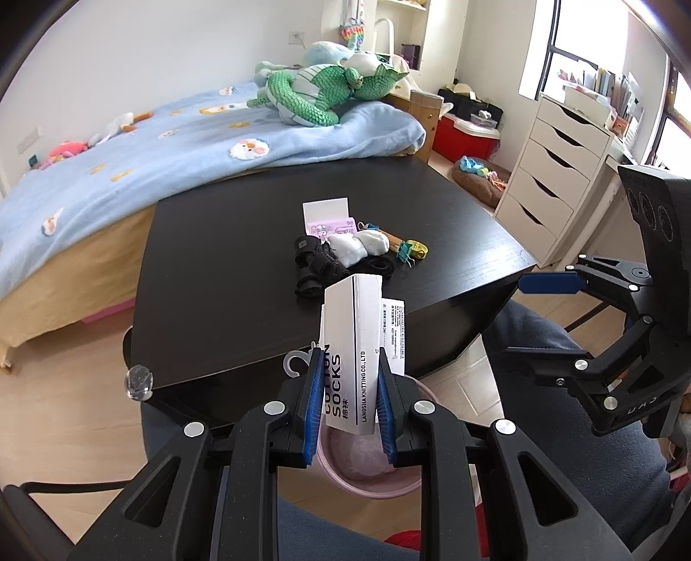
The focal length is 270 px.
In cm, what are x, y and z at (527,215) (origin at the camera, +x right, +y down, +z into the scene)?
(78.1, -33.5, 93.3)

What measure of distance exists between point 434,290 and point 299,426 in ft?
0.873

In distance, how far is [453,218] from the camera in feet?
1.353

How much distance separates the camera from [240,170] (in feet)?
1.493

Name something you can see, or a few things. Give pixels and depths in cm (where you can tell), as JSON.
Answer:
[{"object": "green plush dragon", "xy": [328, 91], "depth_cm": 51.1}, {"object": "pink bin", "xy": [371, 471], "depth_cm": 45.8}, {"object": "blue blanket", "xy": [129, 160]}]

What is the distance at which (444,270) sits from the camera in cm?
33.1

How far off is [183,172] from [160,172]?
0.195 ft

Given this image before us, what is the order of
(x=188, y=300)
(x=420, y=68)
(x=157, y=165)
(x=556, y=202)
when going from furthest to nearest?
1. (x=420, y=68)
2. (x=556, y=202)
3. (x=157, y=165)
4. (x=188, y=300)

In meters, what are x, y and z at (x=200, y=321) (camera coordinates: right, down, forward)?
(-0.162, 0.032, 0.257)

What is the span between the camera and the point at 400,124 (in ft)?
1.728

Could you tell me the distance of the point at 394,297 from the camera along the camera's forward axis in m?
0.296

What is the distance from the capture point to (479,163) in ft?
4.189

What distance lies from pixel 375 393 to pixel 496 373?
15.91 inches

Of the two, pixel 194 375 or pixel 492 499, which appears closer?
pixel 492 499

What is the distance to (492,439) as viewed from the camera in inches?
2.41

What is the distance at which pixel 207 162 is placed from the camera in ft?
1.420

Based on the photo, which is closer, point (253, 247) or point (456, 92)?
point (253, 247)

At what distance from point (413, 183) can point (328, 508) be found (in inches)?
27.28
